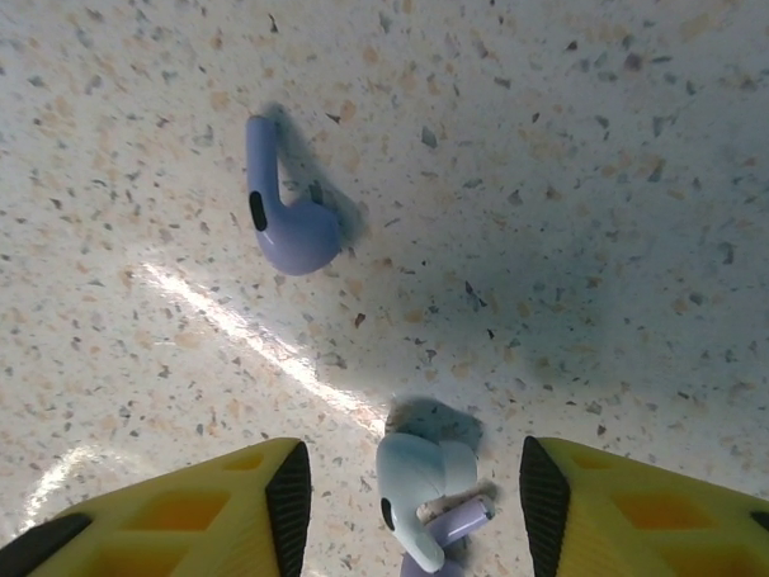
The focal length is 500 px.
Prompt: Left or right: which way must the jaws travel to line up with the lavender earbud located at (288,216)? Answer in a sentence.
Response: For the lavender earbud located at (288,216), it's left.

Prompt: Which side of the fingers is the pale earbud located at (409,471) on, and how far over? Tell me briefly.
Response: 0.1 cm left.

Prompt: how far left or right do the fingers have to go to be in line with the lavender stem located at (453,524)
Answer in a sentence.
Response: My estimate is 1.0 cm right.

Prompt: Tell me whether the jaws would still fall short of the lavender earbud located at (288,216) once pushed 1 cm along their axis. (Y/N)
Response: Y

Prompt: From the fingertips, how far forward (along the gripper axis) is the lavender stem located at (453,524)? Tell me briefly.
Response: Looks like 1.3 cm.

